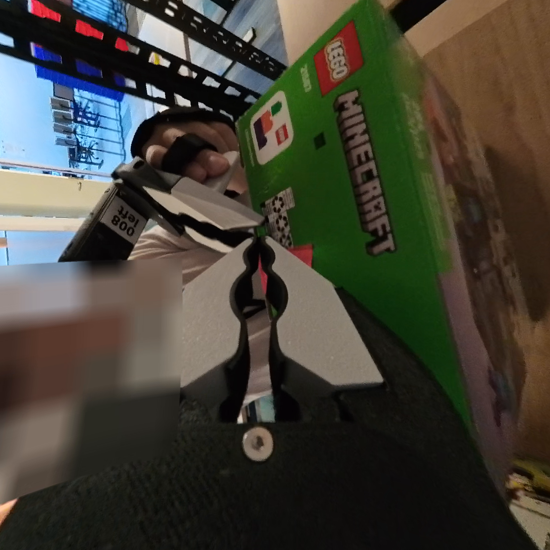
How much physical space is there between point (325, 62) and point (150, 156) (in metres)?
0.14

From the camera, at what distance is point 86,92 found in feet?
15.08

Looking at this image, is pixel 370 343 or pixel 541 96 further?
pixel 541 96

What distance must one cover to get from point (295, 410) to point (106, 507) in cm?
10.5

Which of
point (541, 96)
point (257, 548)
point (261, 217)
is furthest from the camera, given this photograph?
point (541, 96)

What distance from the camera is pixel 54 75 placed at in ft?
13.21

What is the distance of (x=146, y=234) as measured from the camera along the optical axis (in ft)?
1.49

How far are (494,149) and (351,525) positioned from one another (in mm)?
356

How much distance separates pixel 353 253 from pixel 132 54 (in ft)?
0.96

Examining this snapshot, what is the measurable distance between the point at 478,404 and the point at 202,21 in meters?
0.43

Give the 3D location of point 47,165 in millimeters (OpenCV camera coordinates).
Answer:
(-4049, -1955, 4317)

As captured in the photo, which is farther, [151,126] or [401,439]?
[151,126]

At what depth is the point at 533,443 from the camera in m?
0.28

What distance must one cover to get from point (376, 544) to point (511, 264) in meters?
0.25

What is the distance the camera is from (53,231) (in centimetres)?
411.4

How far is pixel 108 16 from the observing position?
4.19 meters

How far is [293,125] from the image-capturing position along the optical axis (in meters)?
0.13

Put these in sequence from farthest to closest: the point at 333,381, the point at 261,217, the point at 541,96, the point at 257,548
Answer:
the point at 541,96, the point at 261,217, the point at 333,381, the point at 257,548

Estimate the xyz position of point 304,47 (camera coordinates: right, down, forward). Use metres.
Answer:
(0.048, -0.384, 0.421)

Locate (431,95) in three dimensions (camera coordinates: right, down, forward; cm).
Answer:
(7.7, -9.0, 12.9)

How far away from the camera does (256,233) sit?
0.521ft

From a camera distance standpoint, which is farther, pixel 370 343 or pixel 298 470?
pixel 370 343

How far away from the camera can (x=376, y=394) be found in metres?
0.07
